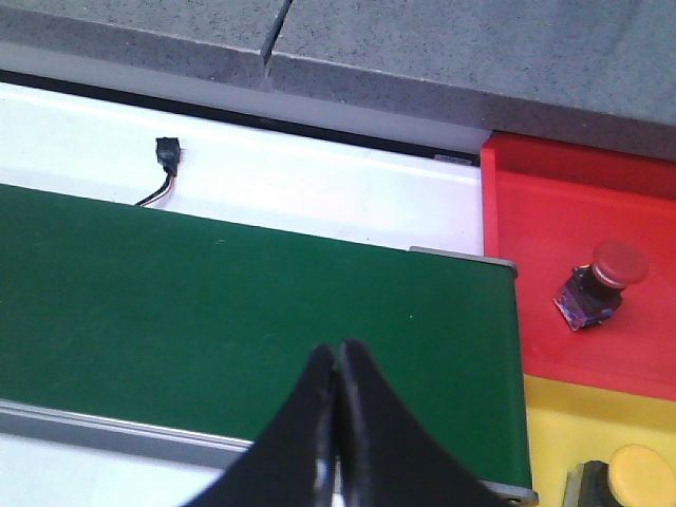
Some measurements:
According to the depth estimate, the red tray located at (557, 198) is 51.5cm from the camera.
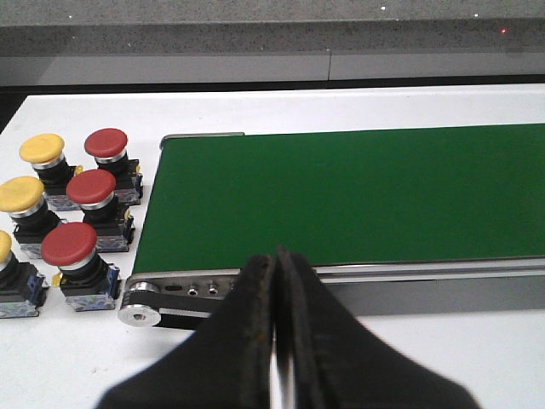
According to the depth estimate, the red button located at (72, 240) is 30.4cm from the camera.
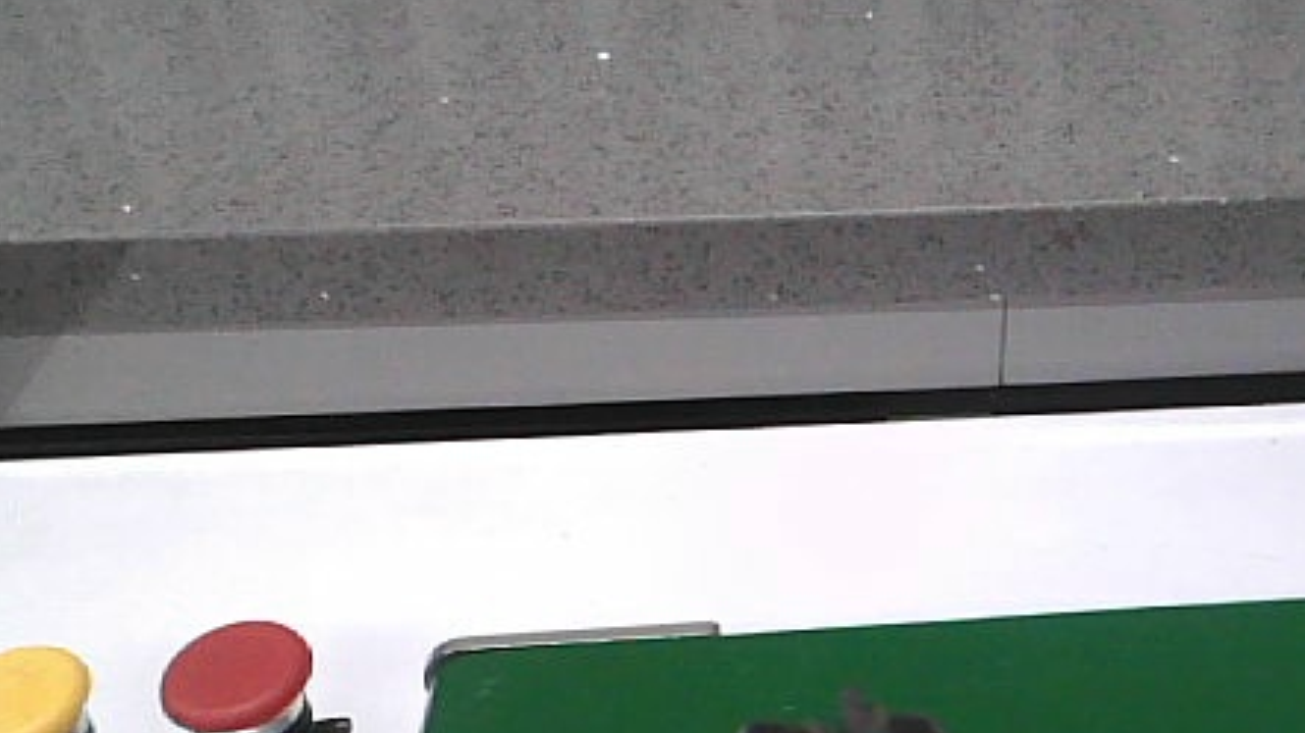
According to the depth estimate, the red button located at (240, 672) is 38.1cm from the camera.
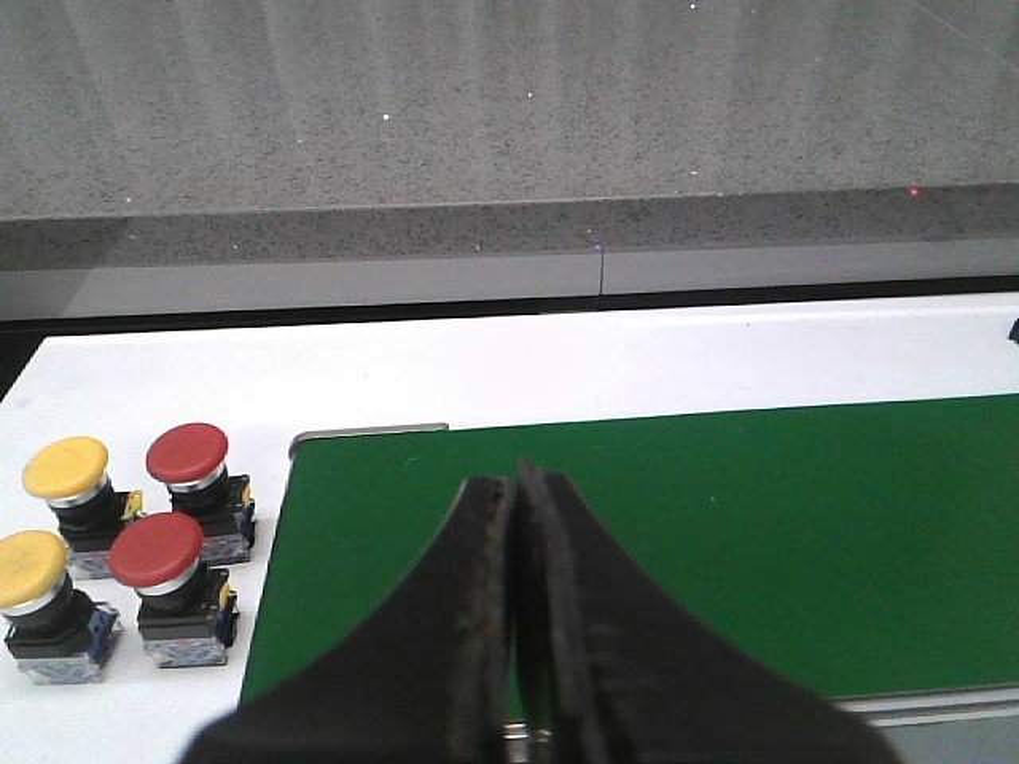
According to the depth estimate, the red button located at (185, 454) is 37.9cm from the camera.
